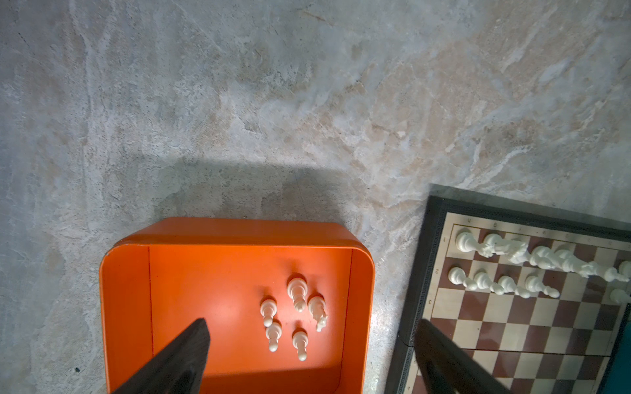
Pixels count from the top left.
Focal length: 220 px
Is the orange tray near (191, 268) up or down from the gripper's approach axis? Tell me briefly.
Shift down.

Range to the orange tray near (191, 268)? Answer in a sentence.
The picture puts the orange tray at a depth of 20.0 centimeters.

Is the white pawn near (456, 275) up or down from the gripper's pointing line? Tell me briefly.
Move the gripper down.

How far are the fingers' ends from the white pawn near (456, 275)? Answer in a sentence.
From the end effector fingertips to the white pawn near (456, 275) it is 18.9 centimeters.

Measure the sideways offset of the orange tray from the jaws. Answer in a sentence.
The side-to-side move that centers the gripper on the orange tray is 10.5 centimeters to the left.

